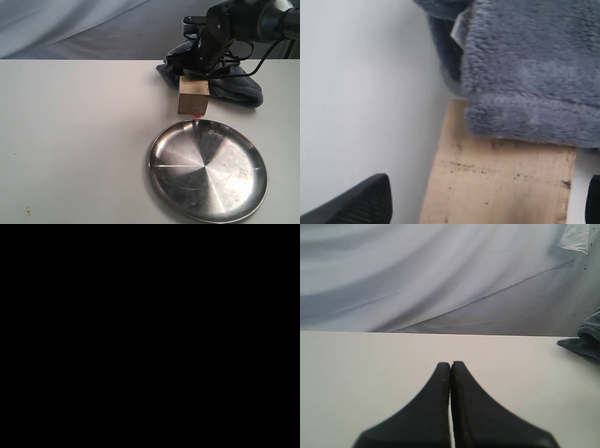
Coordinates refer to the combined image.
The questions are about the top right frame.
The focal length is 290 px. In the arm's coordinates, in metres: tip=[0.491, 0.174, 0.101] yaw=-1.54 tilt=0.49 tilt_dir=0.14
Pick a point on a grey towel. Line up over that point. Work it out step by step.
Grey towel: pixel (556, 77)
Where the gripper would land: (489, 204)
Offset right in the picture ≈ 0.031 m
Offset up in the picture ≈ 0.060 m
Picture right, in the arm's axes = (cos(yaw), sin(yaw)) = (cos(-1.54), sin(-1.54)) = (0.031, -1.000)
Picture up, in the arm's axes = (-sin(yaw), cos(yaw)) = (1.000, 0.031)
Move = offset right * picture right + offset up * picture up = 0.031 * (0.031, -1.000) + 0.060 * (1.000, 0.031) = (0.061, -0.029) m
Target = tip + move = (0.491, 0.174) + (0.061, -0.029) = (0.552, 0.145) m
Distance to move = sqrt(0.061^2 + (-0.029)^2) = 0.068 m
Lined up before moving (within 0.02 m)? 0.068 >= 0.02, so no
